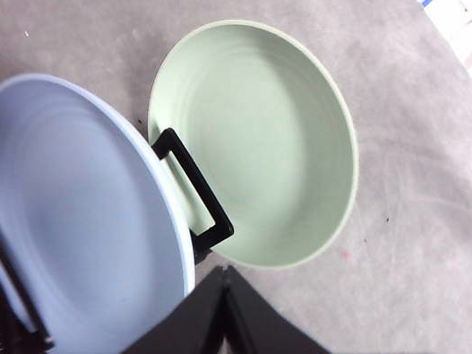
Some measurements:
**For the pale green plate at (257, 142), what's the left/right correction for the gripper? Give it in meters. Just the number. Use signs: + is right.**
+0.03

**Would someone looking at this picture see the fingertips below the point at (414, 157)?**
yes

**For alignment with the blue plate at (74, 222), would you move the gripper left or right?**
left

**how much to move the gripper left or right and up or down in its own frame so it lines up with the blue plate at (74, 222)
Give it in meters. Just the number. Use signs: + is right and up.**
-0.10, -0.04

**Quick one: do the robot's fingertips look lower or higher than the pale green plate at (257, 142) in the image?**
lower

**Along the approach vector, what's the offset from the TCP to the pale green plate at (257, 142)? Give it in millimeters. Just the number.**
222

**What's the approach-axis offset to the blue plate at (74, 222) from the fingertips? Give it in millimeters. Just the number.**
149

